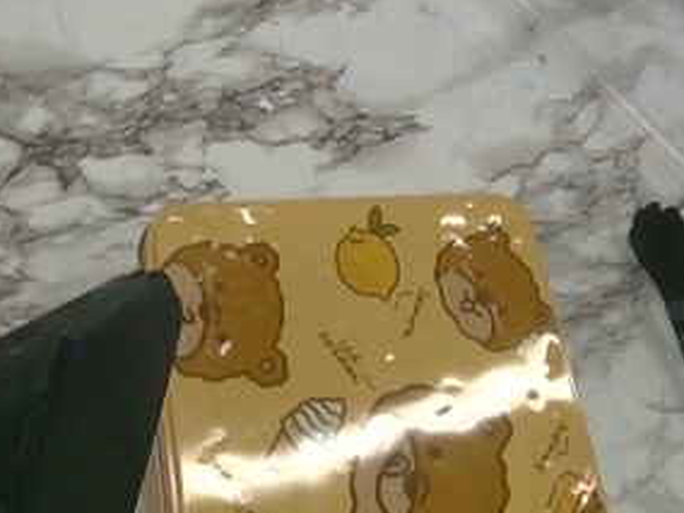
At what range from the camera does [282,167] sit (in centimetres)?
49.4

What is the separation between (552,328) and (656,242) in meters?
0.121

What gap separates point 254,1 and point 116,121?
10.9cm

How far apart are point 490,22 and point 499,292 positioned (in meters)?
0.218

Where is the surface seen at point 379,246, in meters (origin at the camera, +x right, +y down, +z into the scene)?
(0.017, -0.005, 0.425)

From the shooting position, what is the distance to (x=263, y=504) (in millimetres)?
368

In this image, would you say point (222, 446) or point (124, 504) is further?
point (222, 446)

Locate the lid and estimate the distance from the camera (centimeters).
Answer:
(376,432), 39.3 centimeters

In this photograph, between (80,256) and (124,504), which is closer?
(124,504)

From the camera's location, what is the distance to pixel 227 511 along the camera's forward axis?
363mm

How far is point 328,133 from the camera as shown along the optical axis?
51.0 centimetres

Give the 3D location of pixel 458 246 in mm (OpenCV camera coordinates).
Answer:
(55, -5, 437)

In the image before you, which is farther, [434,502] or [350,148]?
[350,148]

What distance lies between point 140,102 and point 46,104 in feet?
0.142

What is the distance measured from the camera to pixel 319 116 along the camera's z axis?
20.15 inches

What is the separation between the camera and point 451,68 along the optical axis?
1.813ft

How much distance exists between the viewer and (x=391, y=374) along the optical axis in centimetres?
40.4

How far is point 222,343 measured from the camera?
0.388m
